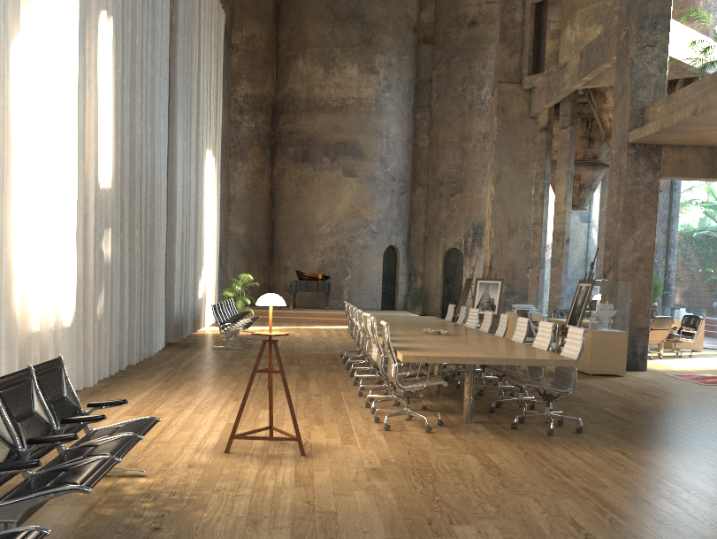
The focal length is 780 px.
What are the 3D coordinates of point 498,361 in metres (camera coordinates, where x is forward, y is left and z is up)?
(6.98, -1.26, -0.83)

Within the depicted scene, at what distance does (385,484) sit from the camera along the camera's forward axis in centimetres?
532

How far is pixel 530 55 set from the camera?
20.3m

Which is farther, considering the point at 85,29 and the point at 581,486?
the point at 85,29

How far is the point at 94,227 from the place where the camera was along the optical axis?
28.9 ft

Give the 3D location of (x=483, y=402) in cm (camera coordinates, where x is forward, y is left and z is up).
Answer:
(924, -150, -159)

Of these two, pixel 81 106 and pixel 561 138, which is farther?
pixel 561 138

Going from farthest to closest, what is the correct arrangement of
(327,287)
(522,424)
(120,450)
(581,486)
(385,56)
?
1. (385,56)
2. (327,287)
3. (522,424)
4. (581,486)
5. (120,450)

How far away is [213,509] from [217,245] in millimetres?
17332

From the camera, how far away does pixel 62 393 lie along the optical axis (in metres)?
5.10

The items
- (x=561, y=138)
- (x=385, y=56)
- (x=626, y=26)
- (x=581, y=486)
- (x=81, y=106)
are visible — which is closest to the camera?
(x=581, y=486)

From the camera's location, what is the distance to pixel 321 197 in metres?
26.6

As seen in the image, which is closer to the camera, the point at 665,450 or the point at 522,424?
the point at 665,450

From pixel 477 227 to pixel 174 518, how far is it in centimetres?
2342

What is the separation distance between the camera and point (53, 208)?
7602 mm

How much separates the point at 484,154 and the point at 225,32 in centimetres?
933

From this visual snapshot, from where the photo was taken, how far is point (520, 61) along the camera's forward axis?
67.3 ft

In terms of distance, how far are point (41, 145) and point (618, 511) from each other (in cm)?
581

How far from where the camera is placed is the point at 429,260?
2834 centimetres

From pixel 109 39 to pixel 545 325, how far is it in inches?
243

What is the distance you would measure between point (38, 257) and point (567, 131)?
50.1 feet

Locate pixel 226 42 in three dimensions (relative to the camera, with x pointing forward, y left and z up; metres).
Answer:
(25.08, 4.13, 7.03)

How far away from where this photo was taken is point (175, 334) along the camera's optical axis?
49.2 ft
